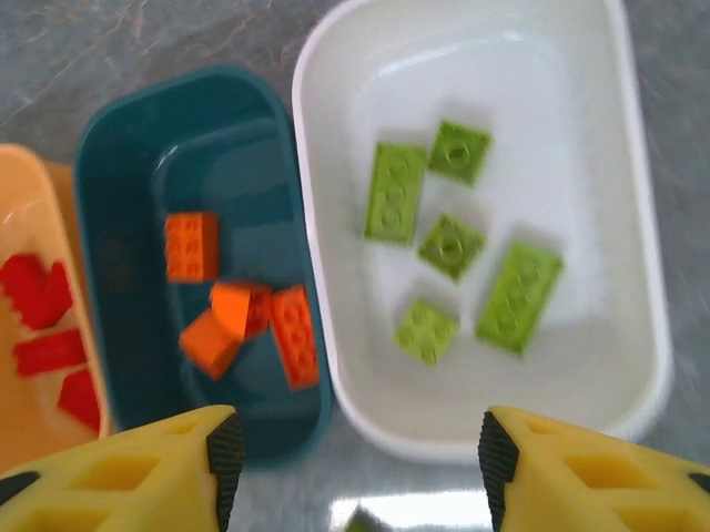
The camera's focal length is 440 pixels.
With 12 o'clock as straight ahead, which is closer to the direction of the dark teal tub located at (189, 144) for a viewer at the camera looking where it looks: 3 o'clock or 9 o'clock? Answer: 9 o'clock.
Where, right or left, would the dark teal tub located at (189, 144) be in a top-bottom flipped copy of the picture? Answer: Left.
